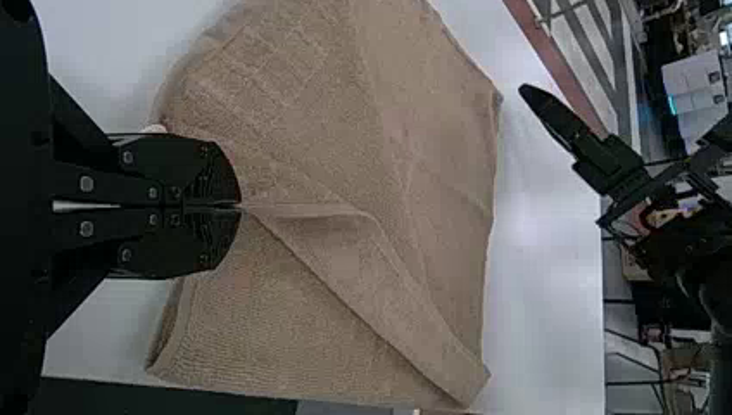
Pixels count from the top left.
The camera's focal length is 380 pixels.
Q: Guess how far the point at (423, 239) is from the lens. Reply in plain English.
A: Along the camera's viewing axis, the point at (423, 239) is 401mm out.
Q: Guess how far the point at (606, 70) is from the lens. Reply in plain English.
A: Along the camera's viewing axis, the point at (606, 70) is 4884mm out.
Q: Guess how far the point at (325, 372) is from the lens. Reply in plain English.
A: Along the camera's viewing axis, the point at (325, 372) is 298mm out.
